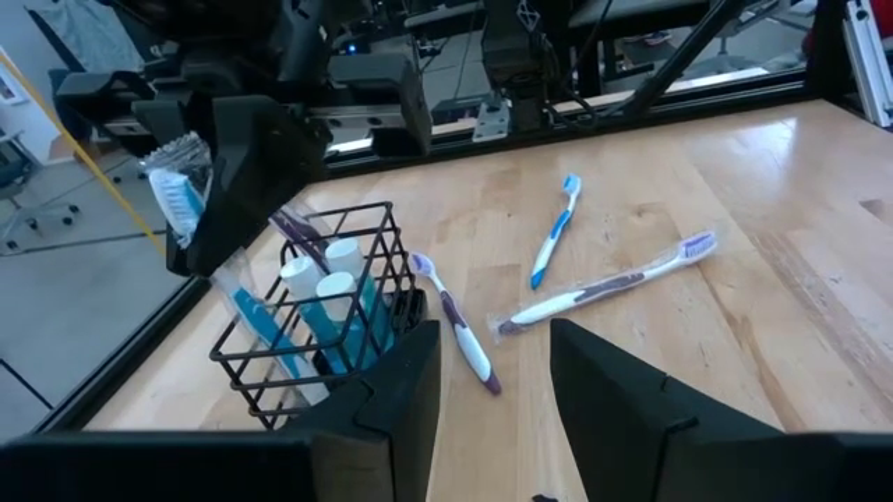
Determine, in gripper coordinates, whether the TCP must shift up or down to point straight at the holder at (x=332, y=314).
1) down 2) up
1
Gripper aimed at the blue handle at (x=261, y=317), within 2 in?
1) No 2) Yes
1
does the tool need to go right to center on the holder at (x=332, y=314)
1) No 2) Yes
1
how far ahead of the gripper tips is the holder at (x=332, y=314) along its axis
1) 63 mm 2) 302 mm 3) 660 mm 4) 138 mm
4
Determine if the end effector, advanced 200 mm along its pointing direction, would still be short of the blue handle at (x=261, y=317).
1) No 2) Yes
1
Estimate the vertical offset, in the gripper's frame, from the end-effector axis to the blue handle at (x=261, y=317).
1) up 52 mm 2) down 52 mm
2
